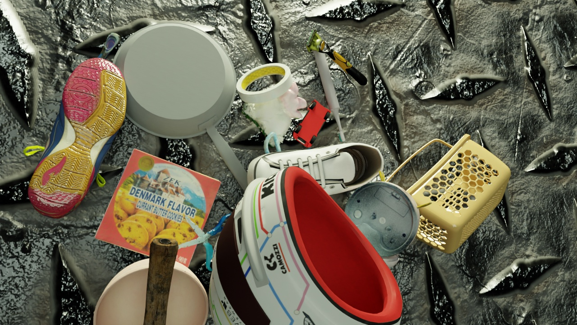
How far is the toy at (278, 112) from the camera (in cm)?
71.1
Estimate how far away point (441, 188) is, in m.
0.684
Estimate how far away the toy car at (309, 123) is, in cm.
73.3
